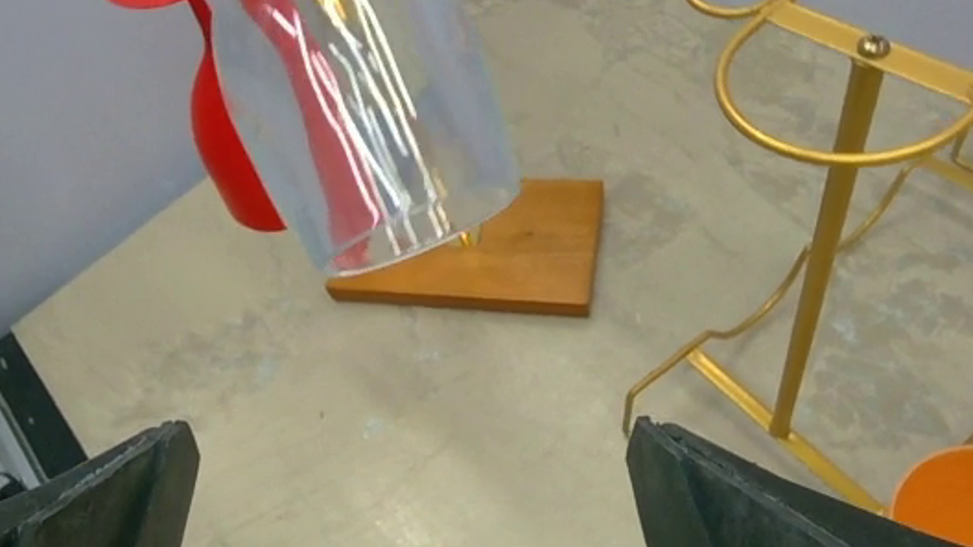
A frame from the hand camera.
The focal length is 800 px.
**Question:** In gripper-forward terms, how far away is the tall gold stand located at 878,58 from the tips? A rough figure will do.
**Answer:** Around 14 centimeters

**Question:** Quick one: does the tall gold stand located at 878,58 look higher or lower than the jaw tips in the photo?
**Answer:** Higher

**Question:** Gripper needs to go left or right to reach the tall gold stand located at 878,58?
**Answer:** Right

